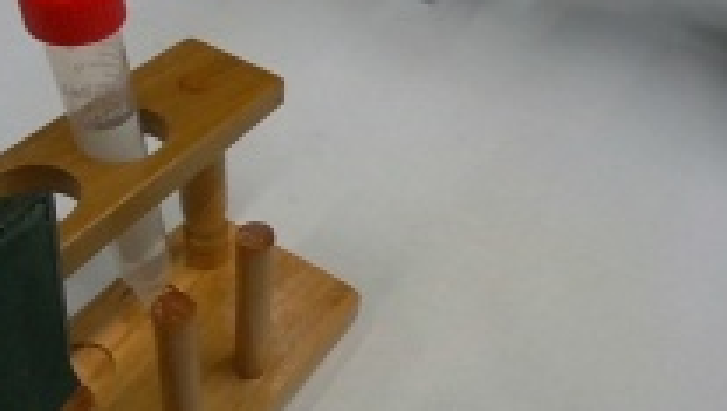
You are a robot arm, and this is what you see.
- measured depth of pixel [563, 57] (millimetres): 399
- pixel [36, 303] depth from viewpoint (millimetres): 78
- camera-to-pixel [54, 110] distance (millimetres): 327
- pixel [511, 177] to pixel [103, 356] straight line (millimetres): 181
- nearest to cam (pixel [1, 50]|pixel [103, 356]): pixel [103, 356]
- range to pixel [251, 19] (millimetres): 396
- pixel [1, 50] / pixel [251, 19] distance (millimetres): 121
